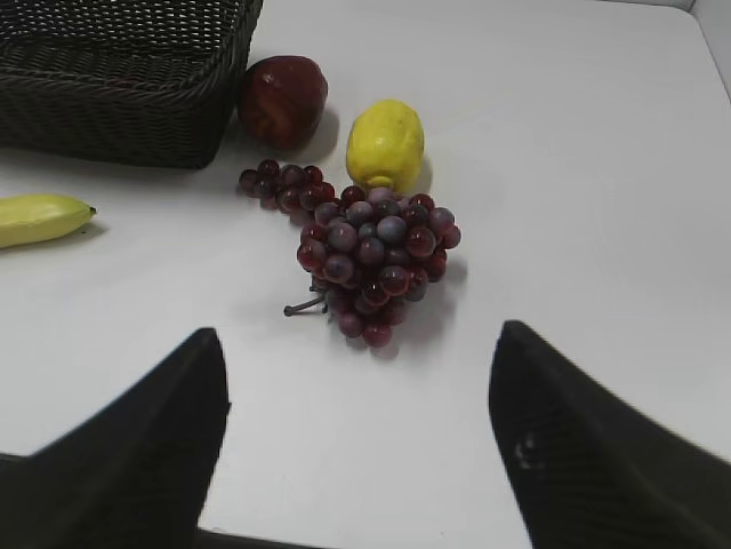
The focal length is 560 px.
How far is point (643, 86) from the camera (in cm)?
55.1
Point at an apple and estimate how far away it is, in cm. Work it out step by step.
Position in the image: (282, 96)
Endpoints: (270, 145), (292, 56)
Span in pixels = sqrt((292 - 270)^2 + (145 - 56)^2) = 92 px
Real span ≈ 7.4 cm
Depth = focal length * real span / span in pixels = 560 * 7.4 / 92 = 45.0 cm
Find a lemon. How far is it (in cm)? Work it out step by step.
Position in the image: (386, 134)
Endpoints: (350, 139), (423, 150)
Span in pixels = sqrt((423 - 350)^2 + (150 - 139)^2) = 74 px
Real span ≈ 5.7 cm
Depth = focal length * real span / span in pixels = 560 * 5.7 / 74 = 43.1 cm
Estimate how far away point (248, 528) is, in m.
0.306
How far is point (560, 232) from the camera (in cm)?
43.7
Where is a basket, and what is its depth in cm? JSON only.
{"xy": [110, 80], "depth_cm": 38.5}
